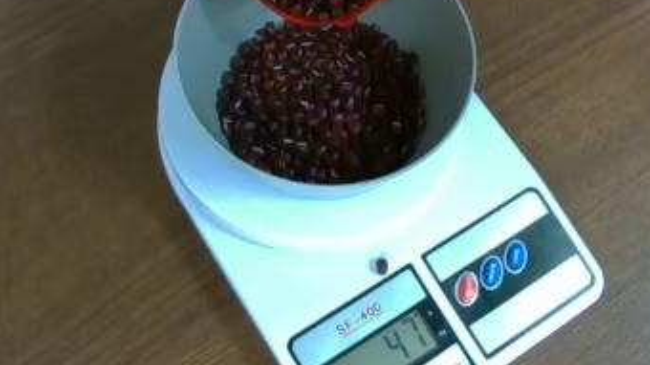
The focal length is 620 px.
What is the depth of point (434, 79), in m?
0.28
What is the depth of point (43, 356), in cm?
28.5
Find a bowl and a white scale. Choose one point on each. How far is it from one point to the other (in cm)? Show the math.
Bowl: at (417, 14), depth ≈ 27.4 cm
White scale: at (387, 341), depth ≈ 27.7 cm
Offset across the image ≈ 14.5 cm
Depth offset = 27.7 − 27.4 = 0.3 cm
Distance = √(offset across the image² + depth offset²) = √(14.5² + 0.3²) = 14.5 cm
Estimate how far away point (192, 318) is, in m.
0.29
